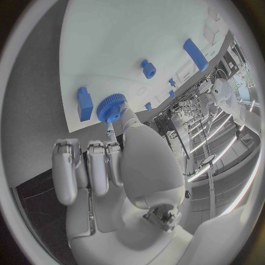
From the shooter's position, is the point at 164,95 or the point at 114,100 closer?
the point at 114,100

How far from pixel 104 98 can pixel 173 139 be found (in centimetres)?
192.5

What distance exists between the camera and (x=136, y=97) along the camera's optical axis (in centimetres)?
16.6

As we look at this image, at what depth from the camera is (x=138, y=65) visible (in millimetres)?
69

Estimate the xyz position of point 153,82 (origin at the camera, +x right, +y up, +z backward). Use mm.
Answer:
(50, 85, -139)

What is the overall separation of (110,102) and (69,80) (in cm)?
6.6

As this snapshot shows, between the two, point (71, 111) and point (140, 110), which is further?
point (140, 110)

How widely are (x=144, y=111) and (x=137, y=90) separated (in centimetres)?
19.0

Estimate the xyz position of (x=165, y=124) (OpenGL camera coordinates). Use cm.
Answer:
(75.7, 13.6, -144.4)

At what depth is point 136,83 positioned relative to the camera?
11.9cm

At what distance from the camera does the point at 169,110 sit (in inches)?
33.92

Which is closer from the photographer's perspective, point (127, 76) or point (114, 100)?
point (127, 76)

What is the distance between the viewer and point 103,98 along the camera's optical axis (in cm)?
10.7

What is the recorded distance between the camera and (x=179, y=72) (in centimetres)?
14.1

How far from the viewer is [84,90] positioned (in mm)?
67

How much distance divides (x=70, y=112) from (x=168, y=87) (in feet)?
0.856

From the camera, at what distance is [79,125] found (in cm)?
12.5
